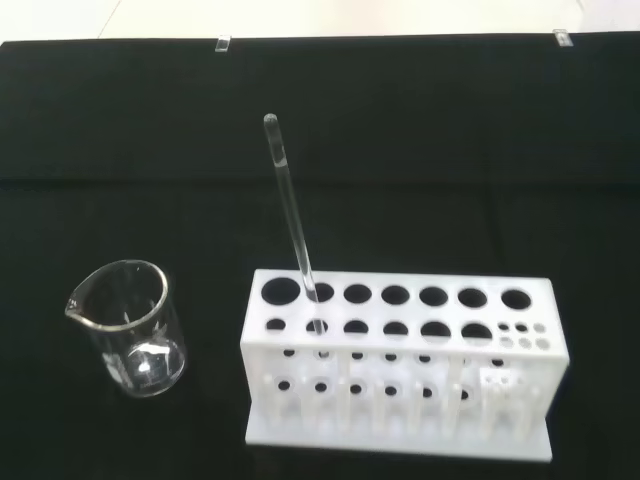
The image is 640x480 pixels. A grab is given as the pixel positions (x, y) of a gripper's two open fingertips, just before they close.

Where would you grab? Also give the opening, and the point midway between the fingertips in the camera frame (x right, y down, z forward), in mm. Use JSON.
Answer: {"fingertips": [[67, 342], [182, 295]], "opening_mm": 90, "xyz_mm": [-153, 61, 480]}

